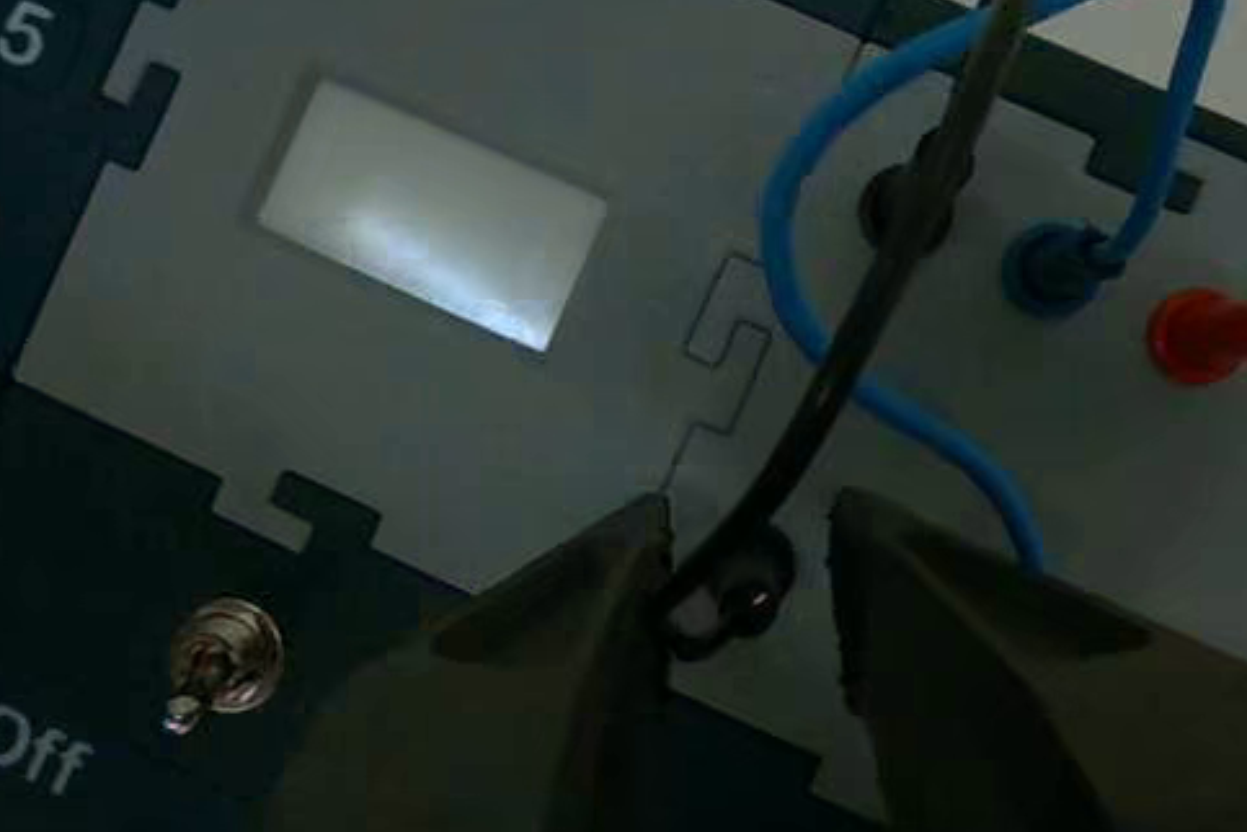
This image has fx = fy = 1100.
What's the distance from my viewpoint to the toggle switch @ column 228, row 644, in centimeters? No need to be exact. The toggle switch @ column 228, row 644 sits about 16cm away.
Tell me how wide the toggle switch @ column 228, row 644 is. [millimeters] Around 16mm, I'd say.
